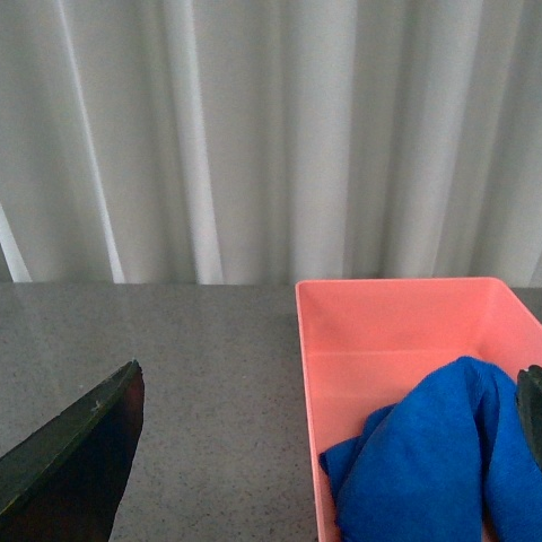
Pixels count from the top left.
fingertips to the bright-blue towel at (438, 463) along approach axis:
6.0 in
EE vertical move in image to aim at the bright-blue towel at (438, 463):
down
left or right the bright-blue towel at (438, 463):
right
